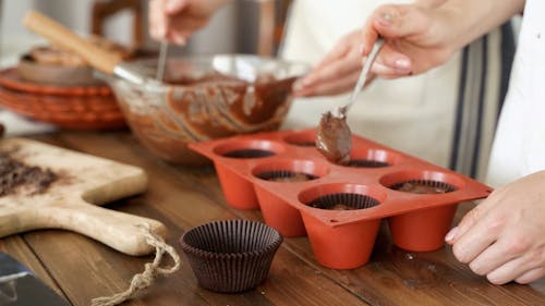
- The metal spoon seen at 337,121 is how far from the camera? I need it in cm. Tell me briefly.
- From the lens, the metal spoon seen at 337,121 is about 95.7 centimeters away.
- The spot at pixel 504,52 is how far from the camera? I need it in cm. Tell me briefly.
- From the lens, the spot at pixel 504,52 is about 131.1 centimeters away.
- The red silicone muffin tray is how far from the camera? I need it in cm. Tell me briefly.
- From the lens, the red silicone muffin tray is about 92.1 centimeters away.
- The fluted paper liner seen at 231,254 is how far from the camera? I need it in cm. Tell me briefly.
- From the lens, the fluted paper liner seen at 231,254 is about 83.1 centimeters away.
